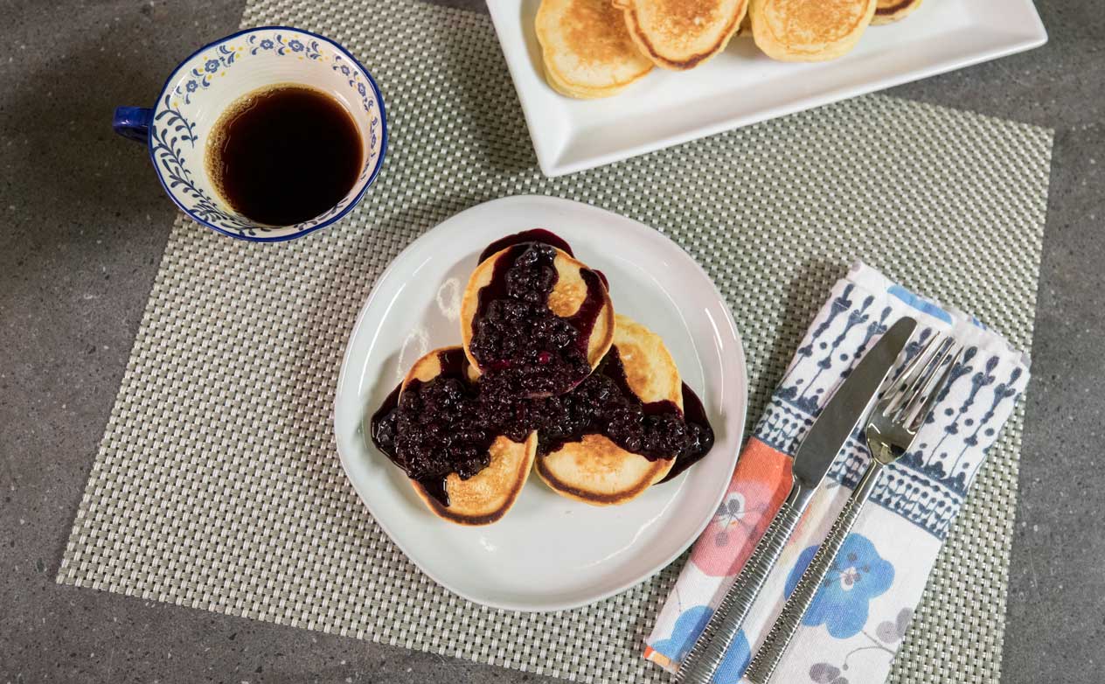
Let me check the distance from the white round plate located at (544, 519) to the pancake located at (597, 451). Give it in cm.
Best guess: 4.5 cm.
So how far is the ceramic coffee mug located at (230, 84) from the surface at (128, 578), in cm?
Looks like 25.0 cm.
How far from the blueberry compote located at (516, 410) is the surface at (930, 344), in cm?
About 21.1 cm.
